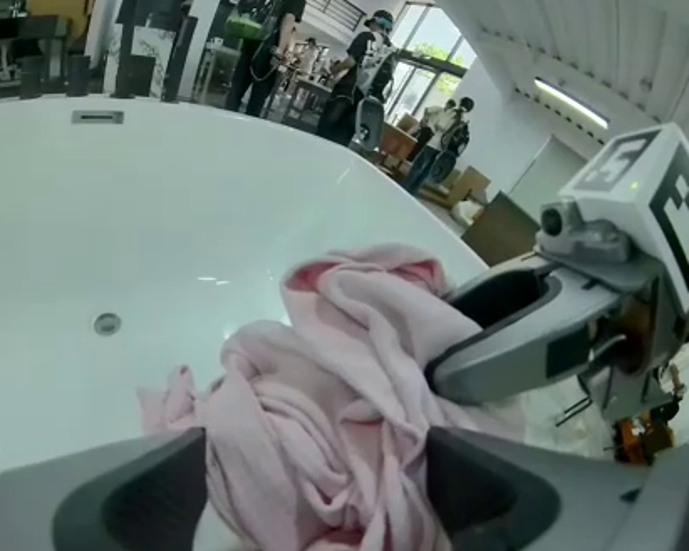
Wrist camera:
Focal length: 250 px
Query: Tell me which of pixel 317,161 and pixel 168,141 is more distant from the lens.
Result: pixel 317,161
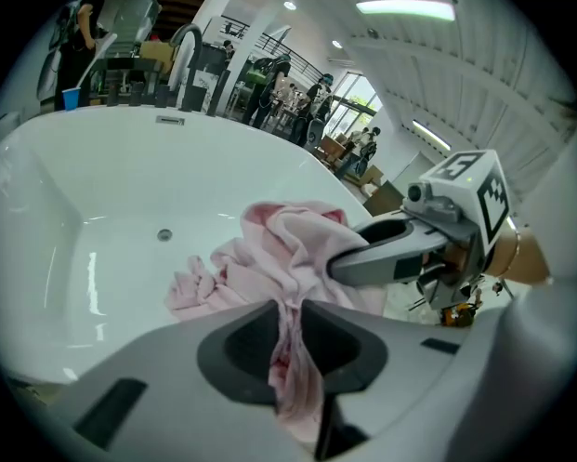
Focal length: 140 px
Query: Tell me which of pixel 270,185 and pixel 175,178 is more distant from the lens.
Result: pixel 270,185
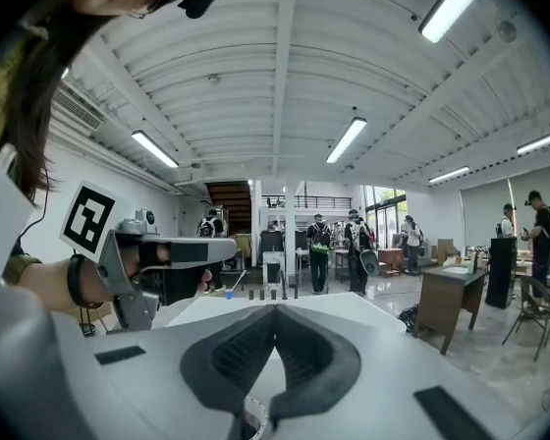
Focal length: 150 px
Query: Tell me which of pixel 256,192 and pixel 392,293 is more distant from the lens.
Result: pixel 256,192
